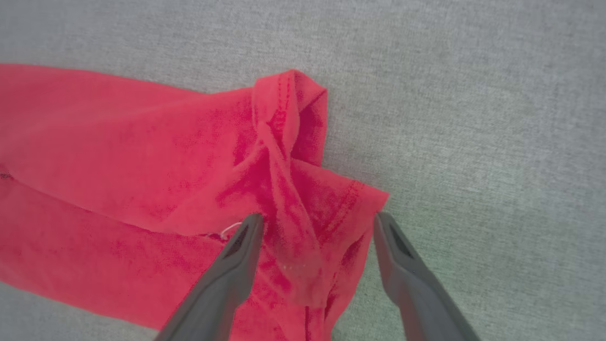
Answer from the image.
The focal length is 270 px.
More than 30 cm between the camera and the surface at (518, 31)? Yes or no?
no

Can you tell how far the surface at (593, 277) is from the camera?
Somewhere near 12.2 cm.

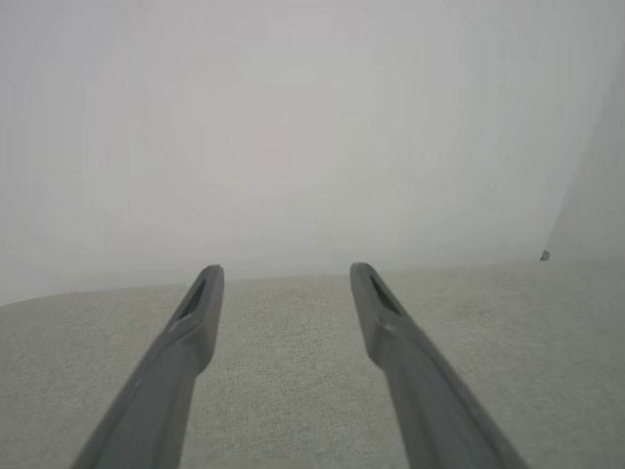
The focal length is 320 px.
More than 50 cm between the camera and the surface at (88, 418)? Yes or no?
no

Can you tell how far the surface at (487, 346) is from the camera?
Somewhere near 30.5 cm.

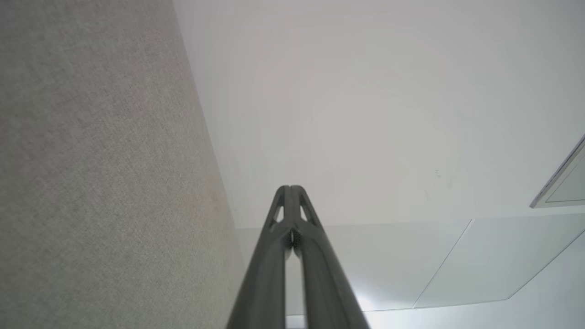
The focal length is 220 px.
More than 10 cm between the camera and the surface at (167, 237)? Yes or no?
yes

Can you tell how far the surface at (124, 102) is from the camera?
Somewhere near 19.1 cm.

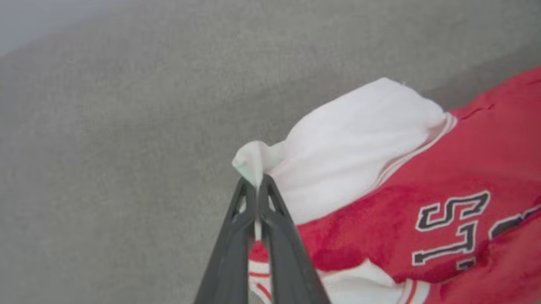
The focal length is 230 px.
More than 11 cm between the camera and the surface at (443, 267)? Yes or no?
yes

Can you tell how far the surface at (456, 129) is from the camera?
Somewhere near 21.8 cm.

